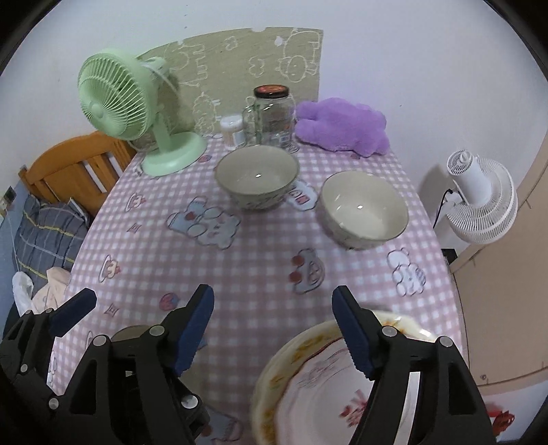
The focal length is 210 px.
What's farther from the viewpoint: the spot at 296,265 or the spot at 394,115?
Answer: The spot at 394,115
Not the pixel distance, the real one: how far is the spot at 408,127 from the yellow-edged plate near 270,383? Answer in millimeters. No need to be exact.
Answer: 663 millimetres
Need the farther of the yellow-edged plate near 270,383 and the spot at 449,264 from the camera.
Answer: The spot at 449,264
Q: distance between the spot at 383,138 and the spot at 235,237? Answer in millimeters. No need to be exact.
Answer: 395 millimetres
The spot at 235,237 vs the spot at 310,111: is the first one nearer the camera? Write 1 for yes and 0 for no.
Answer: 1
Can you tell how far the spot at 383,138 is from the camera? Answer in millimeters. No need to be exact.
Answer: 404 millimetres
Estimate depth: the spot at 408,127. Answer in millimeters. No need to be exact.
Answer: 453 millimetres
